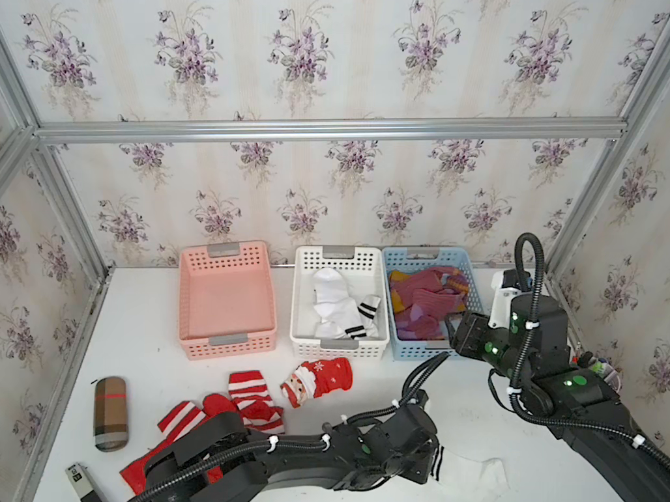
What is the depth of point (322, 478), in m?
0.593
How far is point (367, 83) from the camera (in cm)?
93.0
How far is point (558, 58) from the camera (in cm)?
89.9
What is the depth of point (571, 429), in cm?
53.8
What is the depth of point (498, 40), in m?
0.876
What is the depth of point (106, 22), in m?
0.828
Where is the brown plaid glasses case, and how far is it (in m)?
(111, 428), 0.908 m
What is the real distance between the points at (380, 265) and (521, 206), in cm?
36.6
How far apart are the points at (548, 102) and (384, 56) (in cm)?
34.6
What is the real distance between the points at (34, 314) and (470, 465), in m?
0.913
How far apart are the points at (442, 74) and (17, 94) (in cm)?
79.3
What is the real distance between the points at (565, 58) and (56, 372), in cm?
123.1
